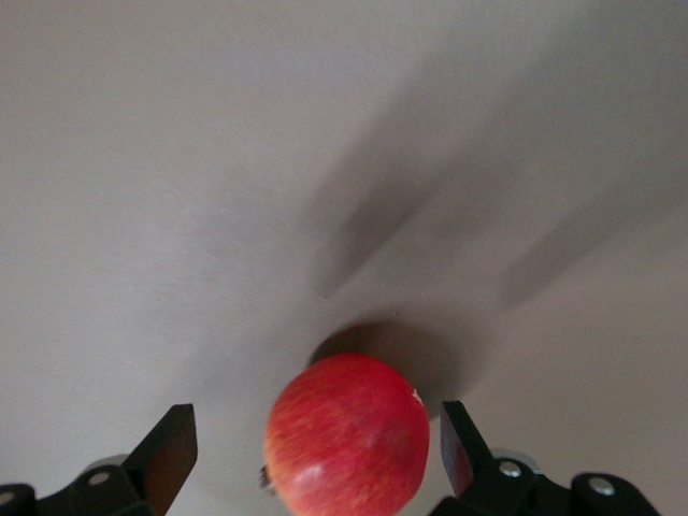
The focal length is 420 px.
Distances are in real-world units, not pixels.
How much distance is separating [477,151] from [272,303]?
0.403 feet

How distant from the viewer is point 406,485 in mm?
165

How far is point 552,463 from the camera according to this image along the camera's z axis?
236 mm

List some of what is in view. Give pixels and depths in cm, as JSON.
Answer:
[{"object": "fruit", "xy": [346, 435], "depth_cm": 16.1}]

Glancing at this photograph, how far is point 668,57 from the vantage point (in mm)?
151

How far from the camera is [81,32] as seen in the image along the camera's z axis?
0.17 metres

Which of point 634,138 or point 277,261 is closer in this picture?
point 634,138

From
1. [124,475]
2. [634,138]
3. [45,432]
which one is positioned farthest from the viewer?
[45,432]

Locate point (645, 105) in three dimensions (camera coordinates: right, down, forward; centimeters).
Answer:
(11.5, -5.9, 15.8)

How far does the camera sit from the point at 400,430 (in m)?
0.17

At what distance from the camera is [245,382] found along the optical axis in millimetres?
240

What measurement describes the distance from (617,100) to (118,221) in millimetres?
228

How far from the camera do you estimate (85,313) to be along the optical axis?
0.23 metres

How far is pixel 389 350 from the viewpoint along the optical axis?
21.5cm

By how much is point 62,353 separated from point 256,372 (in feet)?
0.40

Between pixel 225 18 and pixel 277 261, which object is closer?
pixel 225 18

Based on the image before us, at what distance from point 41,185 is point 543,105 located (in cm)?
23.3

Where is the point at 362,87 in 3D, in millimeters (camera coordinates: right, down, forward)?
(7, -70, 168)
